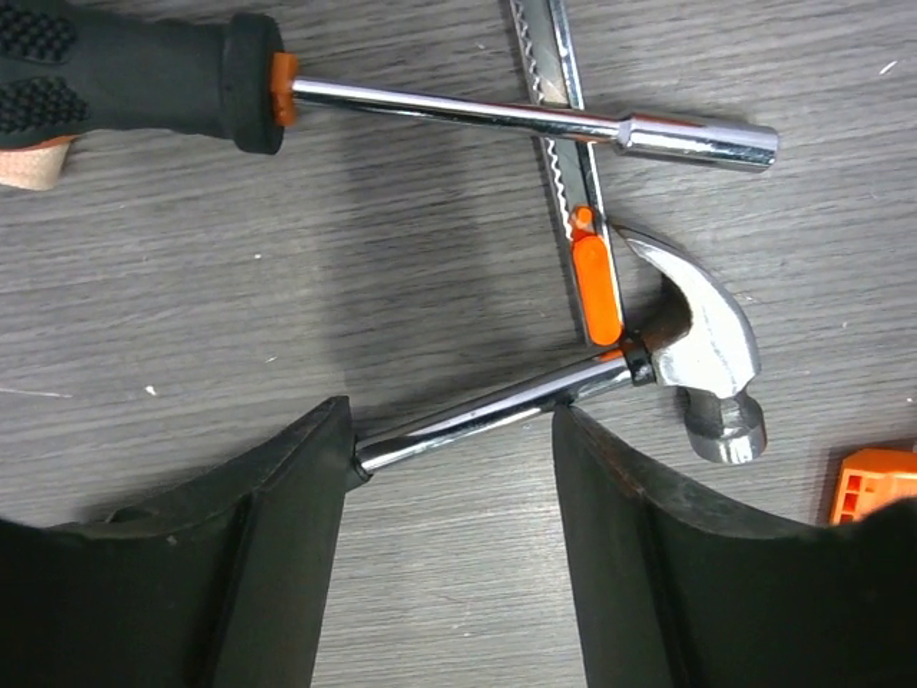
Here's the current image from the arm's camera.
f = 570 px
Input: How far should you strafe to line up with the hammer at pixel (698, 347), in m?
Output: Right by 0.060 m
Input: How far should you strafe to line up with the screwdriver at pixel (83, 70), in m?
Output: Left by 0.062 m
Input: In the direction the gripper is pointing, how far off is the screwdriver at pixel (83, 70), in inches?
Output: 0.6 in
